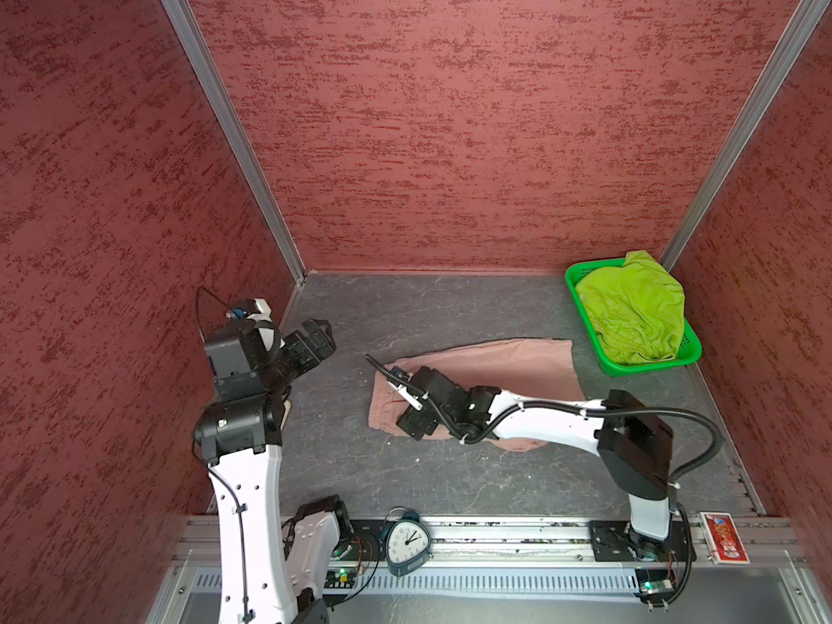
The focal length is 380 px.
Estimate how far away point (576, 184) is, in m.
1.008
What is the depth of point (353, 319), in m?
1.123
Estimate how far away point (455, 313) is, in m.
1.136
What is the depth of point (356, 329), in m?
1.099
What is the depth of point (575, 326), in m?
1.112
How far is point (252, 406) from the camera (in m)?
0.443
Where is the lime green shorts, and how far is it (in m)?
(629, 307), 1.088 m
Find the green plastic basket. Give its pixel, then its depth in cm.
(575, 273), 113.0 cm
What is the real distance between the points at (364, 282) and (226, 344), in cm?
78.5
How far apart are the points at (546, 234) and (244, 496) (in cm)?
98.1
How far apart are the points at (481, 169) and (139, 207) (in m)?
0.714
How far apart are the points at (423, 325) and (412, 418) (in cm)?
40.3
